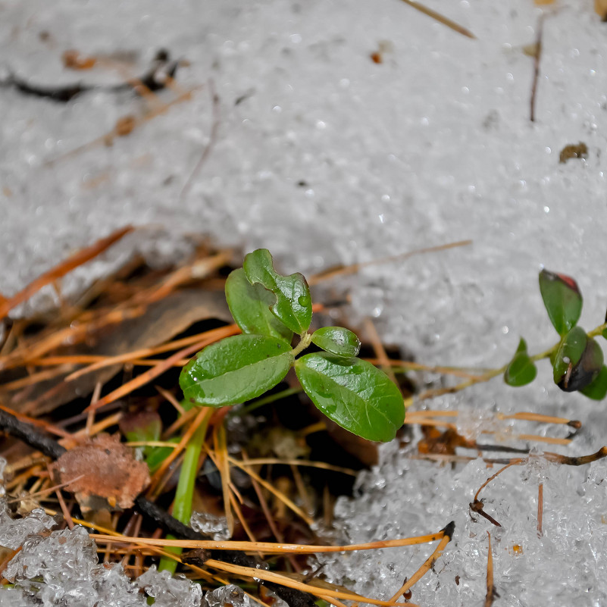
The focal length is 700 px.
Length of the thin branch located at 208,144, in cm? Just the number. Answer: 2.8
How long is the orange pine needle located at 278,547 from one end to the other, in cm? Just the number. Answer: 5.8
Which has the lower depth value, the orange pine needle located at 278,547 or the plant stem located at 498,372? Answer: orange pine needle
Of the thin branch located at 208,144 and the brown debris located at 104,471, which one is farther from the camera? Answer: thin branch
